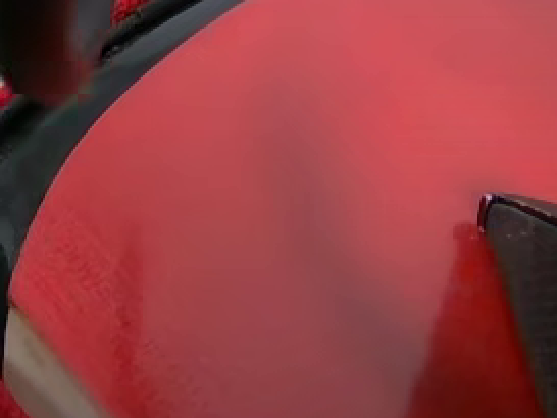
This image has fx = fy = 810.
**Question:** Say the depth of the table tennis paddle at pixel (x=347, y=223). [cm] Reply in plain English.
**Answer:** The table tennis paddle at pixel (x=347, y=223) sits about 11cm away.

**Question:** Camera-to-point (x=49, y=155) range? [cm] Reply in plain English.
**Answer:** 10cm or so.

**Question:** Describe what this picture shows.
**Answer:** A close-up of a smooth red surface with a curved dark edge, with a dark gripper finger at the right and a pale strip at the lower left.

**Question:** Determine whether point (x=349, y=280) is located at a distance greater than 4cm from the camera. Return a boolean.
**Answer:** true

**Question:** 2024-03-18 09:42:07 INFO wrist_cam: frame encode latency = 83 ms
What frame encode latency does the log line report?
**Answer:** The log line reports a frame encode latency of 83 ms.

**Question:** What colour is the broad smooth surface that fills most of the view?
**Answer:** Red

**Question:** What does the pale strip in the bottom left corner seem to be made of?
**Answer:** Possibly wood

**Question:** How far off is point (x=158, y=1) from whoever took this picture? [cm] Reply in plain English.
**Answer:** 11cm or so.

